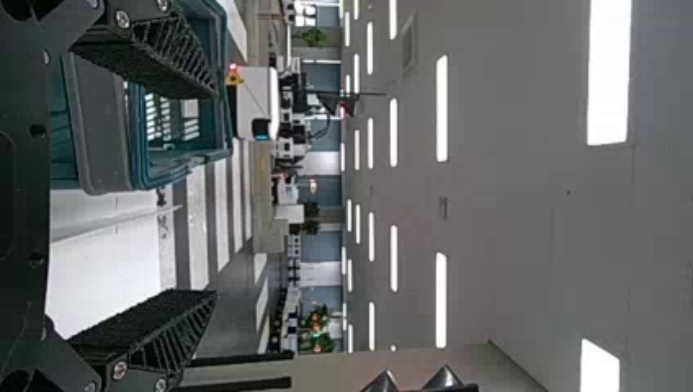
Question: Estimate the distance from the camera to pixel (657, 280). I need it in m.
Answer: about 1.68 m

Question: How far is it from pixel (236, 142) over to pixel (487, 170)? I need it in m.
Answer: about 3.49 m

Question: From the camera, how far is pixel (409, 203)? I need it in m.
Answer: about 5.80 m

Question: What is the distance between the camera and pixel (404, 201)? I need it in m.
Answer: about 6.09 m

Question: In this picture, how far from the camera is pixel (466, 105)? I need it in m.
Answer: about 3.72 m

Question: Who's closer to the camera, pixel (373, 195) or pixel (487, 170)?
Answer: pixel (487, 170)

Question: What depth would a depth sensor at the camera report for pixel (236, 142)? I need it in m.
Answer: about 5.14 m

